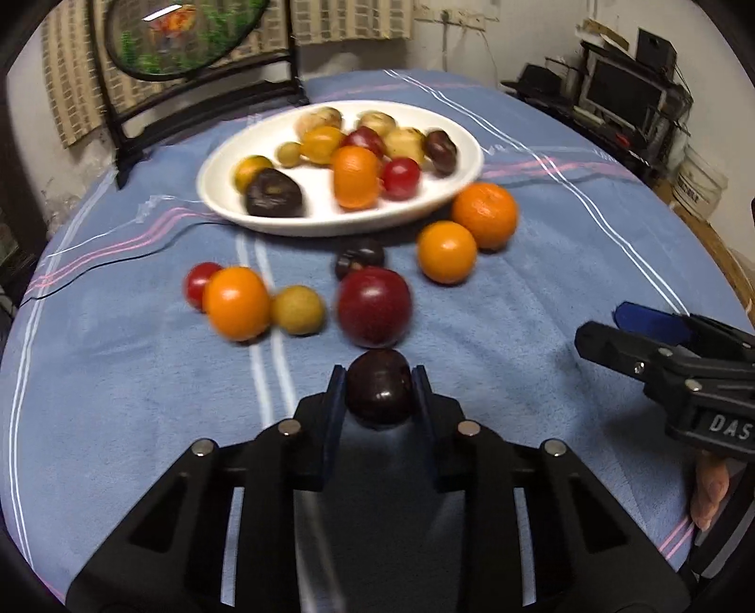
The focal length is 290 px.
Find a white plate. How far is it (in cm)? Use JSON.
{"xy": [326, 220], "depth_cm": 15.6}
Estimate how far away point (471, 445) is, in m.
0.07
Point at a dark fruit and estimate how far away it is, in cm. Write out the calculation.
Pixel: (378, 379)
Endpoints: (372, 349), (383, 429)
Apparent size = sqrt((383 - 372)**2 + (429 - 349)**2) = 81 px
Physical size ~ 3.3 cm
Depth = focal length * physical size / apparent size = 290 * 3.3 / 81 = 11.8 cm
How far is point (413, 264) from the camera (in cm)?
18.0
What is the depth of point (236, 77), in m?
0.74
